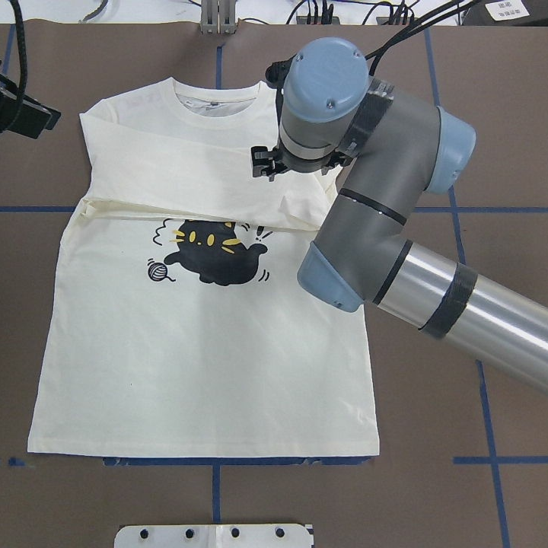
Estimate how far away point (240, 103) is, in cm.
97.4
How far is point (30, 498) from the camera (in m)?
0.735
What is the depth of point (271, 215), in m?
0.882
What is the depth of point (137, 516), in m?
0.729
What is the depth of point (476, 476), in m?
0.756
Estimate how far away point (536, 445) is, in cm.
76.9
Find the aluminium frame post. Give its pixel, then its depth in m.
(218, 17), 0.991 m
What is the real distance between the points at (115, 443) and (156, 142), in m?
0.506
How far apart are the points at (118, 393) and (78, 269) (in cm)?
21.2
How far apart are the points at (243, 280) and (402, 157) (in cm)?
39.1
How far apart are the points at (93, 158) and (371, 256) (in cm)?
56.4
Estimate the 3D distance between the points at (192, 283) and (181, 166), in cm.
21.6
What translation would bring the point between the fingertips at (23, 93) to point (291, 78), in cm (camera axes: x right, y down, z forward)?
26.9, -0.1, -4.0
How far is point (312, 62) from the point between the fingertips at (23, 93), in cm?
29.2
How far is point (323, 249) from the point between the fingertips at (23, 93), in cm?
34.4
